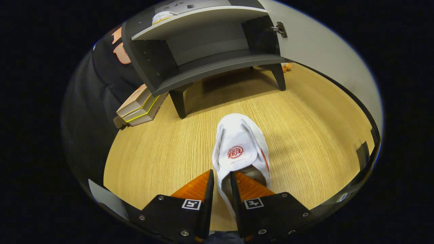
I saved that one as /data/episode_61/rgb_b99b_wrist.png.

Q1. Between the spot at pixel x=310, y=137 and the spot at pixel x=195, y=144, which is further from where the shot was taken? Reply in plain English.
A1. The spot at pixel x=195, y=144 is more distant.

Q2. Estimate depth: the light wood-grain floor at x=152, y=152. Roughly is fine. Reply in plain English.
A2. Roughly 268 mm.

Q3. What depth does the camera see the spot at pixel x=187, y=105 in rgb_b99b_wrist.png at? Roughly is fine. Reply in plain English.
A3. Estimated at 378 mm.

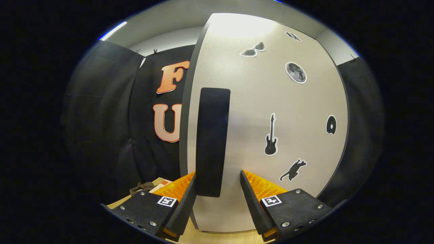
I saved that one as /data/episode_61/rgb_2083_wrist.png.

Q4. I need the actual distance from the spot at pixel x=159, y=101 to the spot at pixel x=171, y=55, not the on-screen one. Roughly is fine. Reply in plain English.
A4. It's about 549 mm.

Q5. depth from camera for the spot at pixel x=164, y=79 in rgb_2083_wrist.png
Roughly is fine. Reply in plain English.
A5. 795 mm or so.

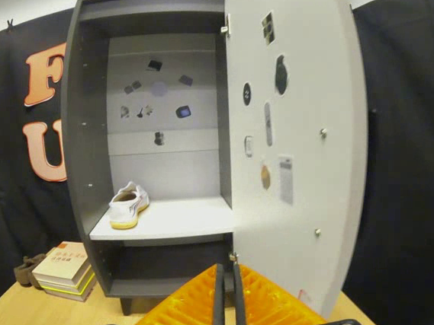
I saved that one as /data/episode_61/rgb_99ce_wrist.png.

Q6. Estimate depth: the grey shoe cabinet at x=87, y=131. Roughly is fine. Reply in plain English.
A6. It's 562 mm away.

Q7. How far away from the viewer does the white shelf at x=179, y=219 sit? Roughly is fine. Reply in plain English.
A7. Estimated at 602 mm.

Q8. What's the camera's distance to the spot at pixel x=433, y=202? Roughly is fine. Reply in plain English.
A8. Estimated at 728 mm.

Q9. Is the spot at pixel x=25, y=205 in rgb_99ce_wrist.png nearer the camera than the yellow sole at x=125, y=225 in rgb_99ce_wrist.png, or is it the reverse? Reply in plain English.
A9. The closer one is the yellow sole at x=125, y=225 in rgb_99ce_wrist.png.

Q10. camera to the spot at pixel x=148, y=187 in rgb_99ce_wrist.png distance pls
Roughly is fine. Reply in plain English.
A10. Depth: 792 mm.

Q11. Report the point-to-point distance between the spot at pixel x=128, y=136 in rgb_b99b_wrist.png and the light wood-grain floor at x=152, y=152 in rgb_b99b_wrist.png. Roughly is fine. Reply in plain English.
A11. It comes to 259 mm.

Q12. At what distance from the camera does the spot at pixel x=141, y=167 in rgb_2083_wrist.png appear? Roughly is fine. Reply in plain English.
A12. The depth is 825 mm.

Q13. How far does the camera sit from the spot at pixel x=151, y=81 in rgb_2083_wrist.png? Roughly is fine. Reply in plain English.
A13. 804 mm.

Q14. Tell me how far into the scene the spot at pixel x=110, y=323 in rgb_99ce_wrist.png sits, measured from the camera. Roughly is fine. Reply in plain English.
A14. It's 514 mm away.

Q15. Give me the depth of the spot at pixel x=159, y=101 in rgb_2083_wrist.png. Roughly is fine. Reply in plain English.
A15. It's about 808 mm away.

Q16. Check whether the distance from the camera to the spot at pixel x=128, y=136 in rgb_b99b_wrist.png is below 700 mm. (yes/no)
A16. Yes

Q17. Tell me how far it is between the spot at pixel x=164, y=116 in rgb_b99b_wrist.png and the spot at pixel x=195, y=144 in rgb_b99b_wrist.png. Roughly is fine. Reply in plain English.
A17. roughly 218 mm

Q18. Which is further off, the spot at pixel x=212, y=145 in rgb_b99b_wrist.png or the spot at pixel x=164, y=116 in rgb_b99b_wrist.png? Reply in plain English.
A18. My answer is the spot at pixel x=164, y=116 in rgb_b99b_wrist.png.

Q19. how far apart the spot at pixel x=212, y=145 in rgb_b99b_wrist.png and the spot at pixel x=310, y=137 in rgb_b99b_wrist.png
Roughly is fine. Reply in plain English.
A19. Roughly 210 mm in a straight line.

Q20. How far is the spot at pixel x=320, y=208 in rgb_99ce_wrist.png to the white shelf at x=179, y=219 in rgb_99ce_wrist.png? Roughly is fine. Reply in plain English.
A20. It's about 462 mm.

